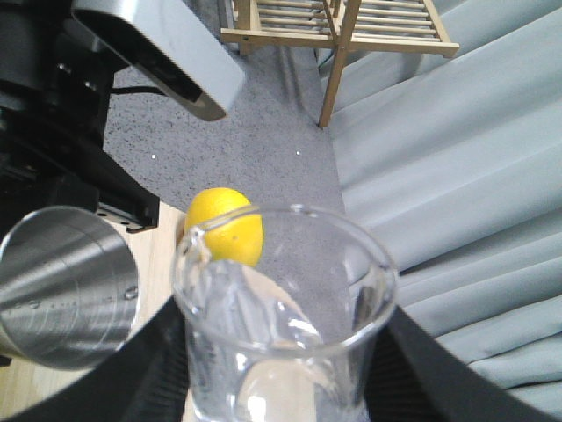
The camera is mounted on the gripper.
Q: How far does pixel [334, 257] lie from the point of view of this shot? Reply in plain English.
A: Looking through the camera, pixel [334, 257] is about 4 in away.
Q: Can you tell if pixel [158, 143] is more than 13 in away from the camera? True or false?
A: true
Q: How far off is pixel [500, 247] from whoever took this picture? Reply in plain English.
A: Seen from the camera, pixel [500, 247] lies at a depth of 24 in.
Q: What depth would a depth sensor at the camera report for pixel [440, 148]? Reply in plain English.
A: Pixel [440, 148] lies at roughly 29 in from the camera.
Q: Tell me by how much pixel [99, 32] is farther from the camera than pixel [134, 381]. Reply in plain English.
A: Subtracting the depth of pixel [134, 381] from that of pixel [99, 32] gives 3 in.
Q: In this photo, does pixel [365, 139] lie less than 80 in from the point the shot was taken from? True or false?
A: true
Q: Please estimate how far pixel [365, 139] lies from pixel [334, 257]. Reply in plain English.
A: The actual distance between pixel [365, 139] and pixel [334, 257] is close to 29 in.
